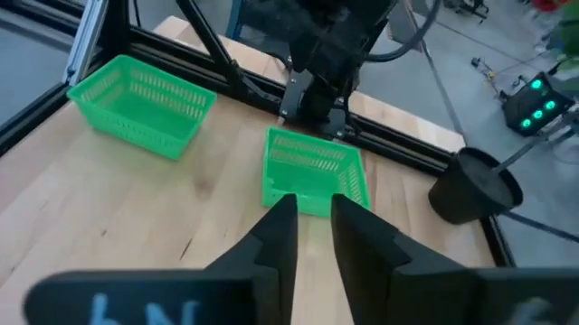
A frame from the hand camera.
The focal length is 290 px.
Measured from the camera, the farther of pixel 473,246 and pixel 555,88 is pixel 555,88.
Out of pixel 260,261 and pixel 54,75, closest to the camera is pixel 260,261.
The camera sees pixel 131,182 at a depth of 36.8 centimeters.
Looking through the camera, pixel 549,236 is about 213.3 centimeters away.
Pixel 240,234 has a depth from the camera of 37.4 centimeters.
